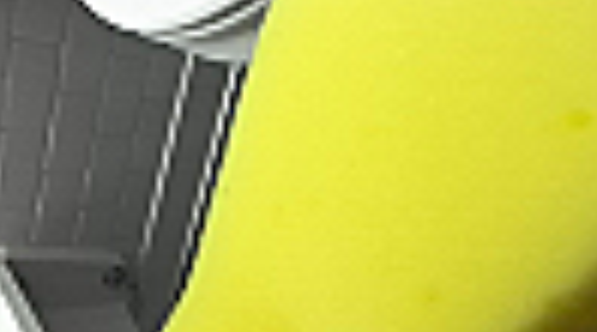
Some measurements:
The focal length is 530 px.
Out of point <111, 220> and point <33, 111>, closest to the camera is point <33, 111>.
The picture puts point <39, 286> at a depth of 105 centimetres.
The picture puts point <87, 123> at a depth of 100 centimetres.
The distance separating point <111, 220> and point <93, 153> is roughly 16 centimetres.
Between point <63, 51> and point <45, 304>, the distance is 51 centimetres.
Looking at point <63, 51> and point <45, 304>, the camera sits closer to point <63, 51>.
